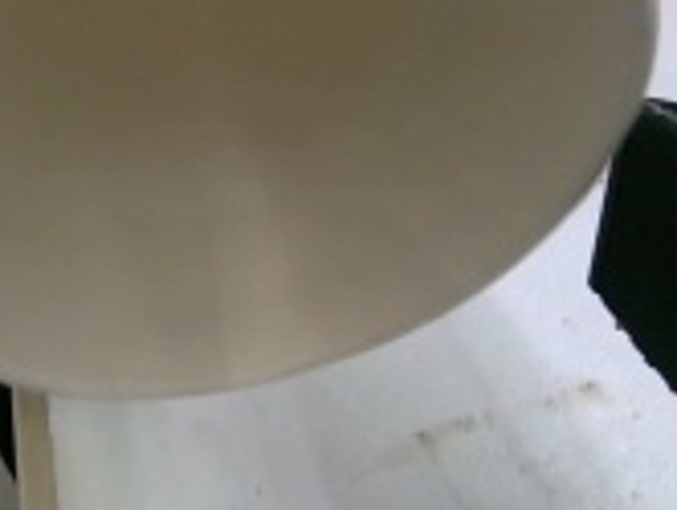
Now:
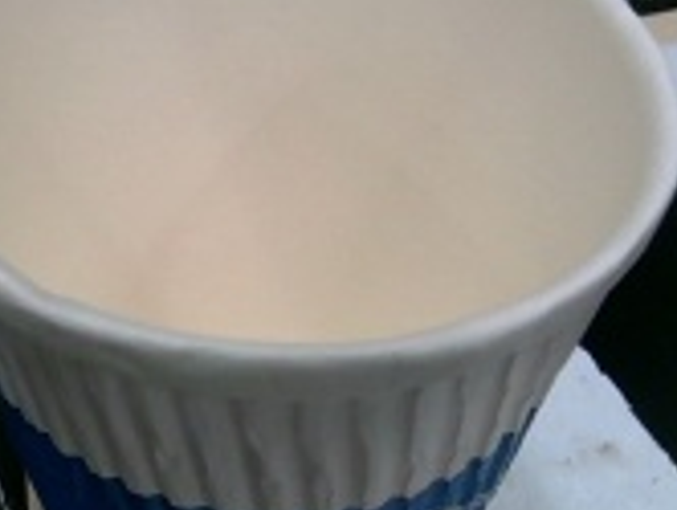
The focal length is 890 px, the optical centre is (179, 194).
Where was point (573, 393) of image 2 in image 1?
[556, 333]
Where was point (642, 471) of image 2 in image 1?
[624, 407]
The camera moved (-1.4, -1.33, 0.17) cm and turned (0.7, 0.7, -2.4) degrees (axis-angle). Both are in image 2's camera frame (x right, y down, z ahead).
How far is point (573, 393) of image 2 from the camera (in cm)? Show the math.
Same point in image 1: (556, 333)
Lens distortion: small
Corrected for the turn = (556, 333) rotated by (-0.7, -0.7, 2.4) degrees = (538, 359)
Shift in x = 538 − 573 = -35 px
Pixels from centre = 538 − 179 = 359 px
Depth = (focal length × move right − pixels from centre × move ahead) ÷ shift = (890 × (-1.4) − 359 × 0.17) ÷ (-35) = (-1246 − 61.03) ÷ (-35) = -1307.03 ÷ (-35) = 37.3 cm
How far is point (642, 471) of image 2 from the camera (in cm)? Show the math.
Same point in image 1: (624, 407)
Lens distortion: small
Corrected for the turn = (624, 407) rotated by (-0.7, -0.7, 2.4) degrees = (602, 435)
Shift in x = 602 − 642 = -40 px
Pixels from centre = 602 − 179 = 423 px
Depth = (focal length × move right − pixels from centre × move ahead) ÷ shift = (890 × (-1.4) − 423 × 0.17) ÷ (-40) = (-1246 − 71.91) ÷ (-40) = -1317.91 ÷ (-40) = 32.9 cm
